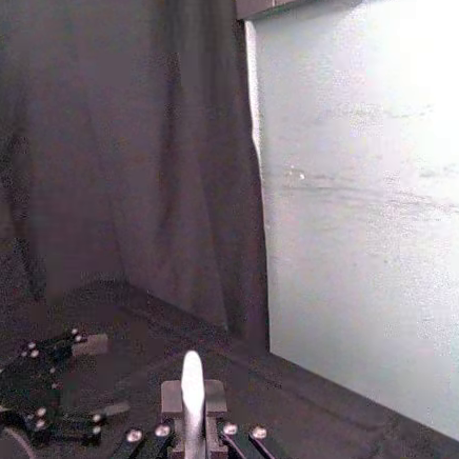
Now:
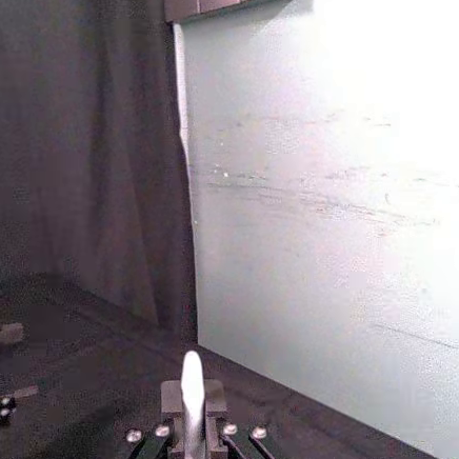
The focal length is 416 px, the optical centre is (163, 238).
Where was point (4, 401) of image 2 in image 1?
[96, 418]
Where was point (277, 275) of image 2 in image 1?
[361, 282]
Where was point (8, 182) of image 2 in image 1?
[80, 188]
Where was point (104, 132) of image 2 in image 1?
[174, 135]
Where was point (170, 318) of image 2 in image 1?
[240, 326]
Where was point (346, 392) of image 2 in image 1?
[445, 414]
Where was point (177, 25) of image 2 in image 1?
[249, 22]
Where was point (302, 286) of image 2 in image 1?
[391, 295]
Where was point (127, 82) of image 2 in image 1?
[197, 83]
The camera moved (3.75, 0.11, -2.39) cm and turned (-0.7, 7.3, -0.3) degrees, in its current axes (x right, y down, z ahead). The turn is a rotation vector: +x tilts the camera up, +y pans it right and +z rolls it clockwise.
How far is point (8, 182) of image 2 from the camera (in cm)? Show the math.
In image 1: (80, 188)
Lens distortion: small
Without the rotation = (80, 188) rotated by (0.7, -7.3, 0.3) degrees = (23, 180)
Shift in x = 23 - 8 = 15 px
Pixels from centre = 23 - 163 = -140 px
Depth = (focal length × move right - pixels from centre × move ahead) / shift = (416 × 3.75 - (-140) × (-2.39)) / 15 = (1560 - 334.6) / 15 = 1225.4 / 15 = 81.7 cm
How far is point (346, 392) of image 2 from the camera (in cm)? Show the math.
In image 1: (445, 414)
Lens distortion: small
Without the rotation = (445, 414) rotated by (0.7, -7.3, 0.3) degrees = (372, 397)
Shift in x = 372 - 346 = 26 px
Pixels from centre = 372 - 163 = 209 px
Depth = (focal length × move right - pixels from centre × move ahead) / shift = (416 × 3.75 - 209 × (-2.39)) / 26 = (1560 - (-499.51)) / 26 = 2059.51 / 26 = 79.2 cm
